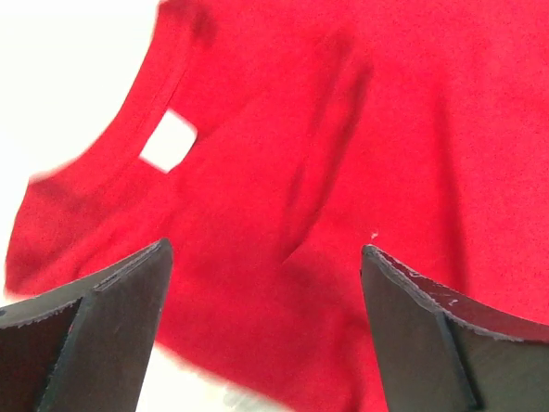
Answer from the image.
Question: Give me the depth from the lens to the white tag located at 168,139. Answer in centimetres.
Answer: around 24.1 cm

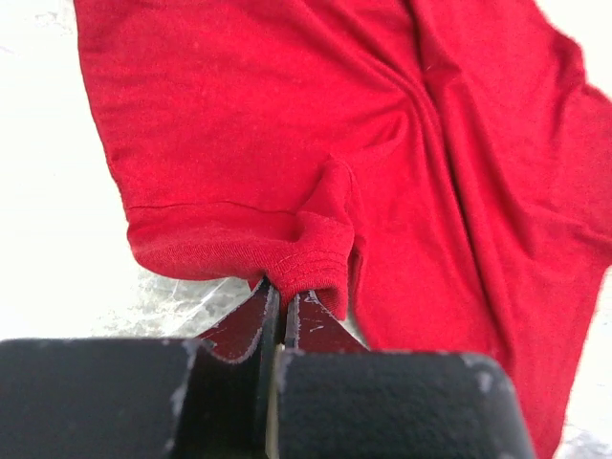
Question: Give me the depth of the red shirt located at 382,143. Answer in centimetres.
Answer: around 30.4 cm

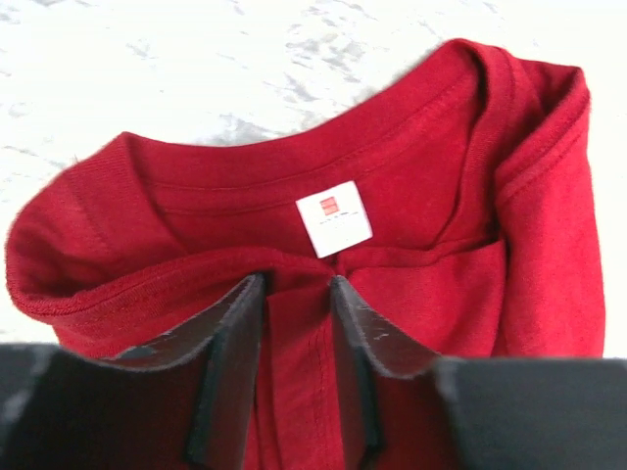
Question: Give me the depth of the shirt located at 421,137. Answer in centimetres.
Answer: around 16.5 cm

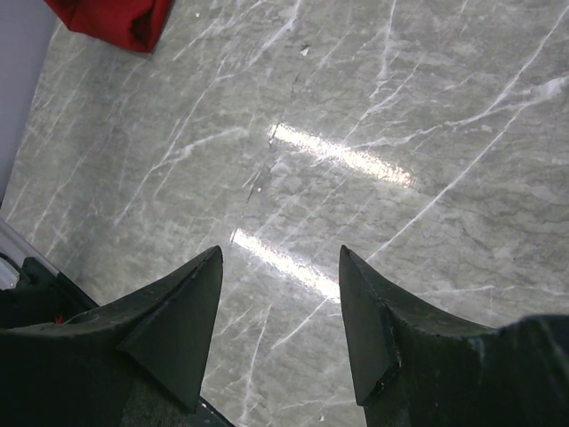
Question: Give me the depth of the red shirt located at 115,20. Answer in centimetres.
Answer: around 48.4 cm

